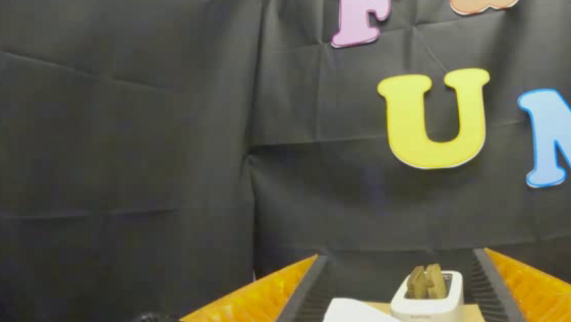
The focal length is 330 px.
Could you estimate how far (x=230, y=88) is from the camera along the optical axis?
1265mm

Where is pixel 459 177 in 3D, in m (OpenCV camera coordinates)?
(0.488, 0.067, 0.831)

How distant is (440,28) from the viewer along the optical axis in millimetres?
917

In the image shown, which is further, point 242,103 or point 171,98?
point 242,103

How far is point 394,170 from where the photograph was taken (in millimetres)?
954

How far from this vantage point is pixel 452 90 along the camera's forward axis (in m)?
0.87

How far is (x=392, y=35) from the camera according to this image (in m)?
1.02

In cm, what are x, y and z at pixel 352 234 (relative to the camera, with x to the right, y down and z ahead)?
(20.2, 27.3, 101.2)

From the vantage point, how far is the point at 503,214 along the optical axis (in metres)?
0.74

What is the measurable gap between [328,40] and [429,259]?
967 millimetres

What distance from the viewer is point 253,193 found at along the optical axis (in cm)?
129.1

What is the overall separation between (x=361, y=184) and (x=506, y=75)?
1.973 ft

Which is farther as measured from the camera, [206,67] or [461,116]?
[206,67]

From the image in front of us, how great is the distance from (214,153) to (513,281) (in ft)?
3.72

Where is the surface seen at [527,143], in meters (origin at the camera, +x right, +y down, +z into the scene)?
(0.660, -0.036, 0.716)

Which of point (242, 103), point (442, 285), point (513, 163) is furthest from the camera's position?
point (242, 103)

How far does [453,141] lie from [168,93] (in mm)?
928

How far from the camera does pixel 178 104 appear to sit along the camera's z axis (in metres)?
1.07

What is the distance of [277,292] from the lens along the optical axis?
131mm

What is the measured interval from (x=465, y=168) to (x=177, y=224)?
91.6 centimetres

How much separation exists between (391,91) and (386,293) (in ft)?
2.47

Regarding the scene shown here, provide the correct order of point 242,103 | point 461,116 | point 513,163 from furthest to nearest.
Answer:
1. point 242,103
2. point 461,116
3. point 513,163

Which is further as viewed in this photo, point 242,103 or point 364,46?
point 242,103
